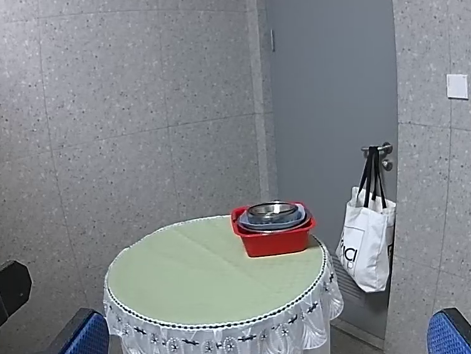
> Should the white tote bag at x=369, y=224 go left or right if it is to be horizontally centred in this photo? Return JSON.
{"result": "left"}
> The white tote bag at x=369, y=224 stays put; to reach it, must the red basket at x=261, y=243 move farther from the camera or closer to it? Return JSON.
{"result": "farther"}
> For the red basket at x=261, y=243 to end up at the white tote bag at x=369, y=224, does it shift right or left? Return JSON.
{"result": "right"}
> Considering the gripper fingers open to 0.1 meters, is the white tote bag at x=369, y=224 too wide to fit between them? Return JSON.
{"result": true}
